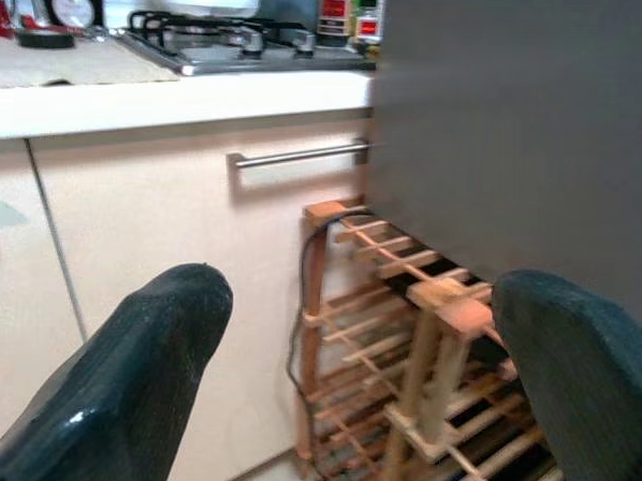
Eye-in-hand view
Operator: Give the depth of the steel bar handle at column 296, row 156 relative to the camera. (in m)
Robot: About 0.536 meters.
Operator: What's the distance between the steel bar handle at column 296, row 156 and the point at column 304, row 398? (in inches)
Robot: About 18.0 inches.
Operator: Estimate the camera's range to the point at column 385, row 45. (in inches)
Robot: About 19.9 inches.
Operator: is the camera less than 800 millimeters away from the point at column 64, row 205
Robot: Yes.
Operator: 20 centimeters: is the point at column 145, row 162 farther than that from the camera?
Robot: Yes.
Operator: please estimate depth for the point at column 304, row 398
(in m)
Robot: About 0.780 meters.
